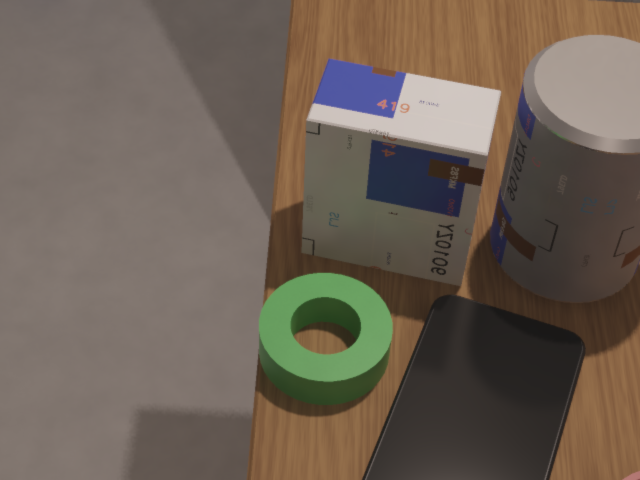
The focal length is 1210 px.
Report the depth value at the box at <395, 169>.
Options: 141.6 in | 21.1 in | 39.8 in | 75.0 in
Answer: 21.1 in
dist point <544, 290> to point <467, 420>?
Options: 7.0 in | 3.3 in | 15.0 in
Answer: 3.3 in
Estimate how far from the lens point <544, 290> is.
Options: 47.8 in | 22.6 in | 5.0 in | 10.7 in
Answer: 22.6 in
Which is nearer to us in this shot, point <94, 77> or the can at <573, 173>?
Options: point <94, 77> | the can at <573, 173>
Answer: the can at <573, 173>
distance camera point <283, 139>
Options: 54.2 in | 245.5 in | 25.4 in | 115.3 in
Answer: 25.4 in
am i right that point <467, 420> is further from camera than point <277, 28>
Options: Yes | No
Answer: No
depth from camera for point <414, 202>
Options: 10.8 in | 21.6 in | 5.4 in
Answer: 21.6 in
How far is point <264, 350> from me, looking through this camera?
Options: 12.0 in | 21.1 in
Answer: 21.1 in
